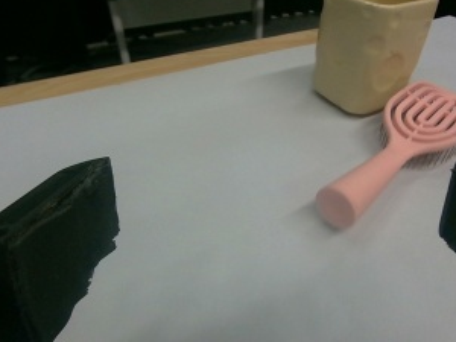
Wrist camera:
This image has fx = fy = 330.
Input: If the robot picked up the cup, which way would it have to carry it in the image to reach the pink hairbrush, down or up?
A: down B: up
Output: A
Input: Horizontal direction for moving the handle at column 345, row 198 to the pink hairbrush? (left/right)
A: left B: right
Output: B
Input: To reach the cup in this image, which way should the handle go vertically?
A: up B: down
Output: A
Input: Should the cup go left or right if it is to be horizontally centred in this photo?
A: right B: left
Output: B
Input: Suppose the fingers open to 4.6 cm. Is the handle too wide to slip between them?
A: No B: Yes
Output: A
